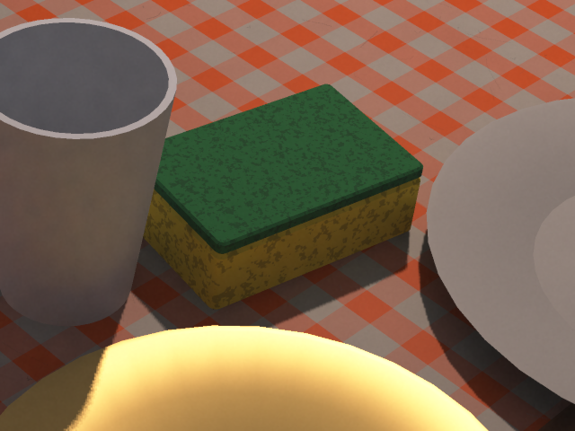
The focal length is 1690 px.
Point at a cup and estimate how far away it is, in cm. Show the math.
Pixel: (77, 179)
Edges: (88, 20), (88, 323)
Apparent size = 323 - 20 = 303 px
Physical size: about 11.7 cm
Depth = focal length * physical size / apparent size = 1690 * 11.7 / 303 = 65.3 cm
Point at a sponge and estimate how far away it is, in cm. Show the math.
Pixel: (278, 194)
Edges: (147, 242), (395, 140)
Apparent size = sqrt((395 - 147)^2 + (242 - 140)^2) = 268 px
Physical size: about 11.2 cm
Depth = focal length * physical size / apparent size = 1690 * 11.2 / 268 = 70.6 cm
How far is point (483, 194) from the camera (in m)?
0.727
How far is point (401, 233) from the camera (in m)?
0.717
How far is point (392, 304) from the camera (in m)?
0.685
